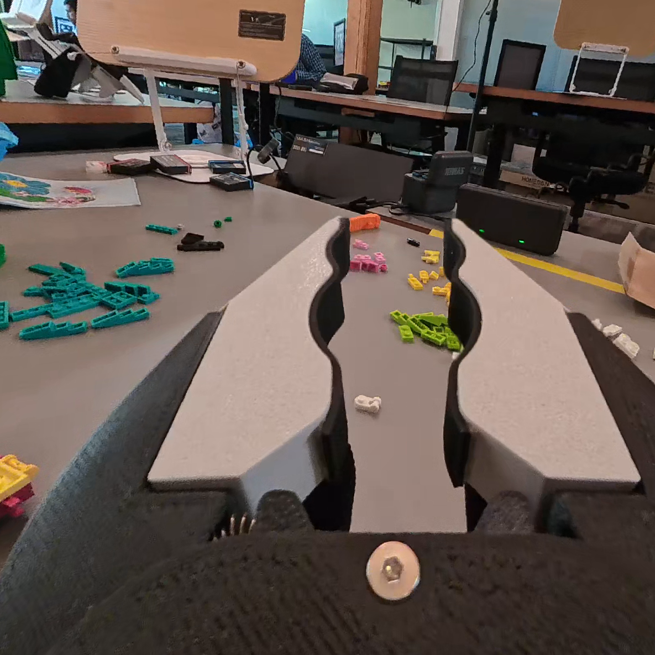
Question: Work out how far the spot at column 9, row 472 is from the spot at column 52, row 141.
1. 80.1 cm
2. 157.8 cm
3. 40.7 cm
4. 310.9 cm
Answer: 1. 80.1 cm

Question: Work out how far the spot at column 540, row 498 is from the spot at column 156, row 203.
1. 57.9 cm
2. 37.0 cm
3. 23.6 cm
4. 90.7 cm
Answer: 1. 57.9 cm

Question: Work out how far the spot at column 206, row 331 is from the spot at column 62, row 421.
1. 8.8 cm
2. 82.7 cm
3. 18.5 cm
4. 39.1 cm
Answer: 3. 18.5 cm

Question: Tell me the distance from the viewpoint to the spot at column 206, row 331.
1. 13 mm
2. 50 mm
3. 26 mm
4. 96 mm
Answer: 4. 96 mm

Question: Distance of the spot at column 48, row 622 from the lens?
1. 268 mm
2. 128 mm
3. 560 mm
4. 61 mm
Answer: 4. 61 mm

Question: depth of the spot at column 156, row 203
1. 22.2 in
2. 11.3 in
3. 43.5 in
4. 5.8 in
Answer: 1. 22.2 in

